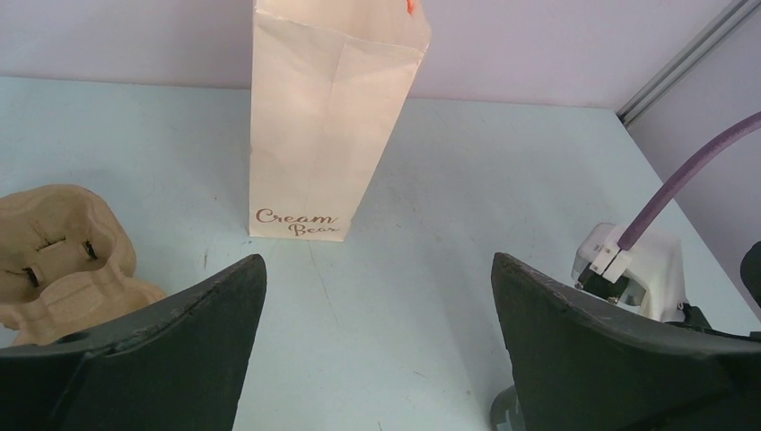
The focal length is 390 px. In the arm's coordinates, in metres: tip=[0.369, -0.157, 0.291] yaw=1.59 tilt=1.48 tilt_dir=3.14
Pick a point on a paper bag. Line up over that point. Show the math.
Paper bag: at (339, 48)
Where the gripper would land: (305, 393)
Offset right in the picture ~ -0.022 m (measured in the arm's xy plane; from this camera angle, the point appears right of the landing spot)
Offset up in the picture ~ 0.170 m
Picture right, in the arm's axes = (cos(yaw), sin(yaw)) = (cos(1.59), sin(1.59)) = (-0.019, 1.000)
Picture up, in the arm's axes = (-sin(yaw), cos(yaw)) = (-1.000, -0.019)
Move = offset right * picture right + offset up * picture up = -0.022 * (-0.019, 1.000) + 0.170 * (-1.000, -0.019) = (-0.170, -0.025) m
New position = tip + move = (0.369, -0.157) + (-0.170, -0.025) = (0.199, -0.182) m
Distance to move = sqrt((-0.170)**2 + (-0.025)**2) = 0.172 m
Already lined up (within 0.02 m)? 0.172 >= 0.02, so no
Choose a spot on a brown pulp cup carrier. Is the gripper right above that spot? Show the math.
Brown pulp cup carrier: at (70, 287)
Where the gripper would land: (305, 393)
Offset right in the picture ~ -0.196 m
Offset up in the picture ~ 0.053 m
Picture right, in the arm's axes = (cos(yaw), sin(yaw)) = (cos(1.59), sin(1.59)) = (-0.019, 1.000)
Picture up, in the arm's axes = (-sin(yaw), cos(yaw)) = (-1.000, -0.019)
Move = offset right * picture right + offset up * picture up = -0.196 * (-0.019, 1.000) + 0.053 * (-1.000, -0.019) = (-0.049, -0.197) m
New position = tip + move = (0.369, -0.157) + (-0.049, -0.197) = (0.320, -0.354) m
Distance to move = sqrt((-0.049)**2 + (-0.197)**2) = 0.203 m
Lined up (within 0.02 m)? 0.203 >= 0.02, so no
